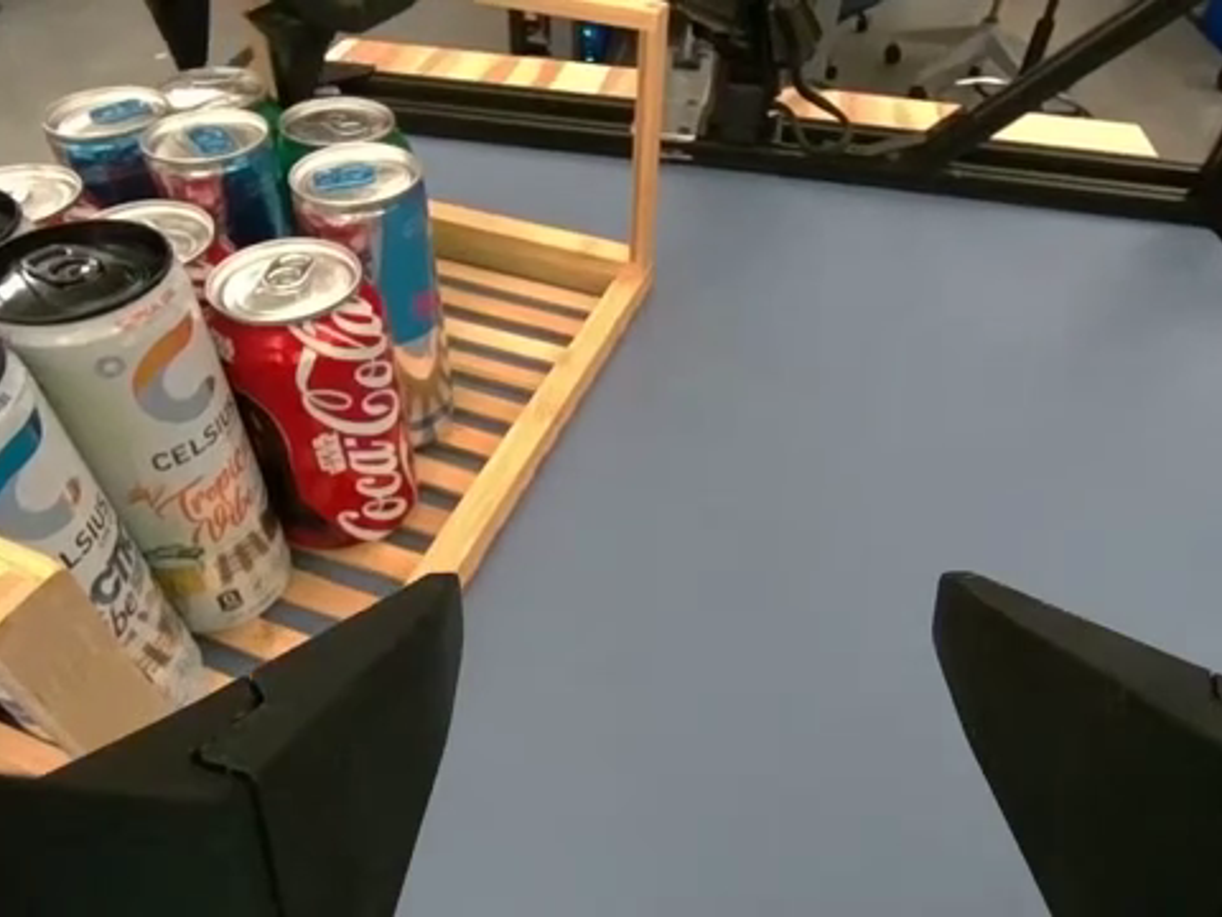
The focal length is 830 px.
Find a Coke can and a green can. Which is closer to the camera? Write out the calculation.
Coke can: pixel (296, 314), depth ≈ 28.7 cm
Green can: pixel (342, 118), depth ≈ 37.2 cm
Comparison: 28.7 < 37.2
Answer: Coke can
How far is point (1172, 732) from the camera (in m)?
0.066
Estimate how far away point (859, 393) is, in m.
0.463
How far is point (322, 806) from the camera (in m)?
0.068
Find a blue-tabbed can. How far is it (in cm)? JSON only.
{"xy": [98, 118], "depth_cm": 35.9}
